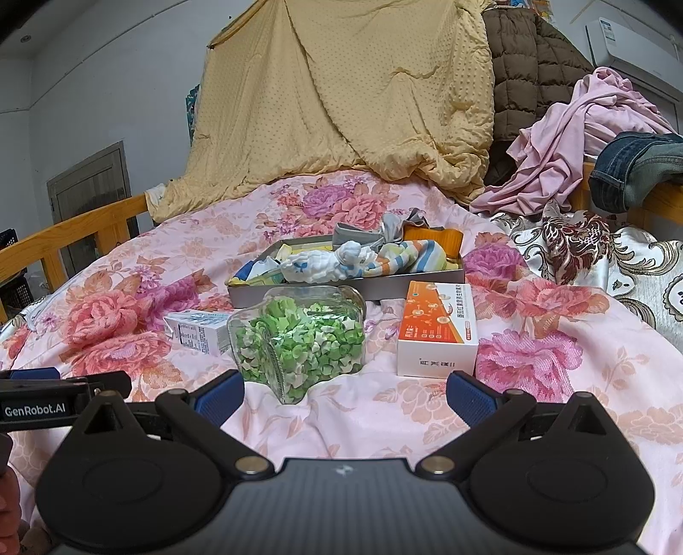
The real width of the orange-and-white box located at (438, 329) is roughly 2.9 inches.
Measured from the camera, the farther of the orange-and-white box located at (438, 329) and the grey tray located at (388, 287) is the grey tray.
